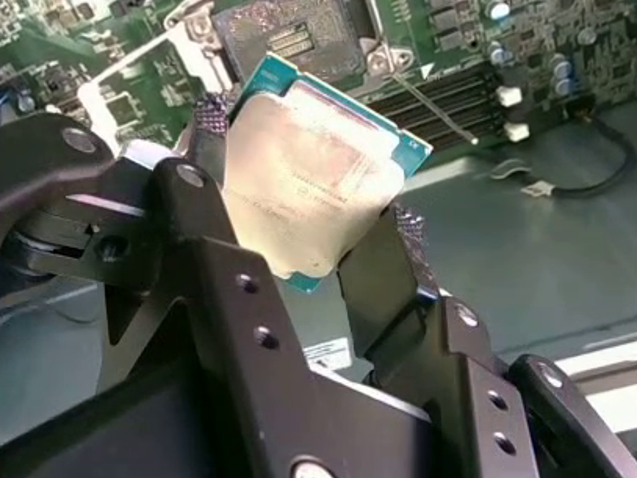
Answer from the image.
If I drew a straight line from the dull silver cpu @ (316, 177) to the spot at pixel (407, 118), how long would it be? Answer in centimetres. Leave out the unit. 18.3
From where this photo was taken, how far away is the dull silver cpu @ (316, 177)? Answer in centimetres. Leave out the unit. 14.5
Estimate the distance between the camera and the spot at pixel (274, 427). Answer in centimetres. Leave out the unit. 6.6
